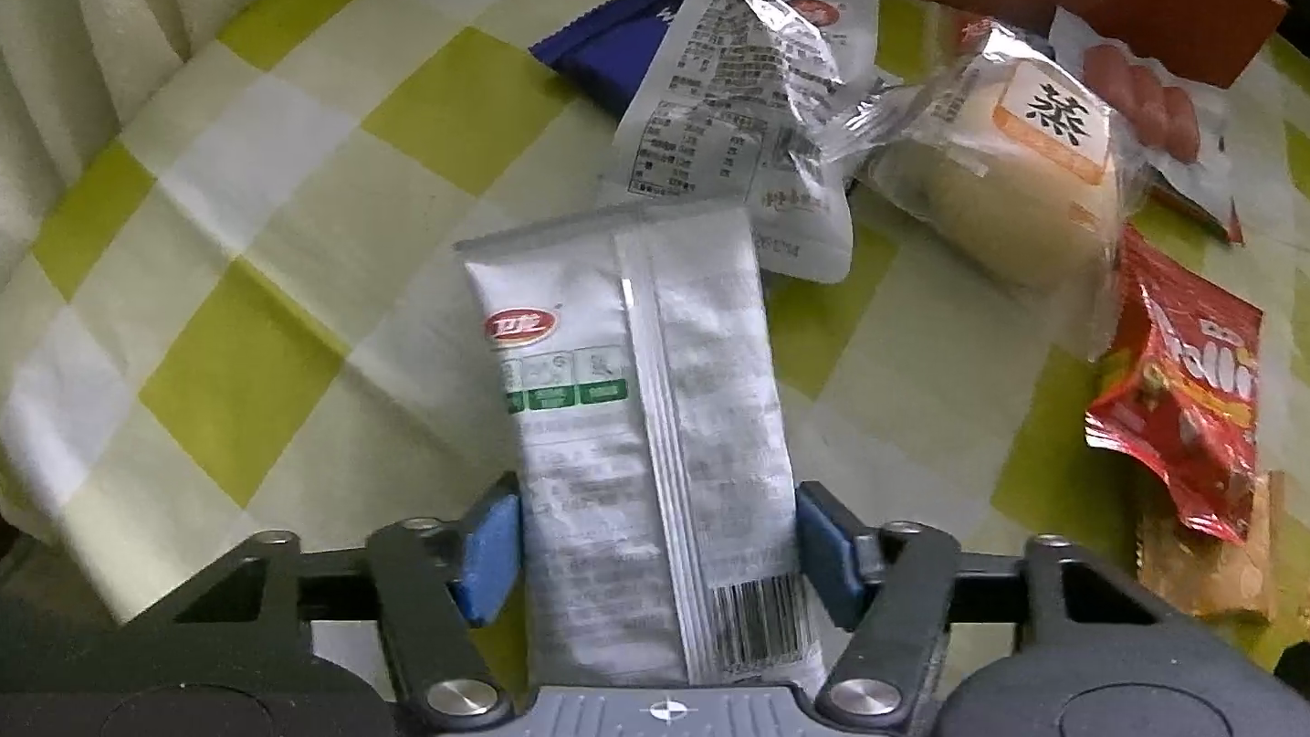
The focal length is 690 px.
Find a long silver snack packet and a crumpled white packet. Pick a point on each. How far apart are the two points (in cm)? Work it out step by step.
Long silver snack packet: at (634, 380), depth ≈ 13.7 cm
Crumpled white packet: at (743, 106), depth ≈ 15.9 cm
Difference in the image plane ≈ 6.9 cm
Depth difference = 15.9 - 13.7 = 2.2 cm
Straight-line distance = √(difference in the image plane² + depth difference²) = √(6.9² + 2.2²) = 7.2 cm
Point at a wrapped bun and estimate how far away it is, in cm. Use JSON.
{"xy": [1007, 179], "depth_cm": 15.6}
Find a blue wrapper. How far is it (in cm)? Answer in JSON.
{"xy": [606, 42], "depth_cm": 19.6}
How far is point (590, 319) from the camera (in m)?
0.139
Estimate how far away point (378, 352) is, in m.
0.168
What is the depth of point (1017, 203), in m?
0.158
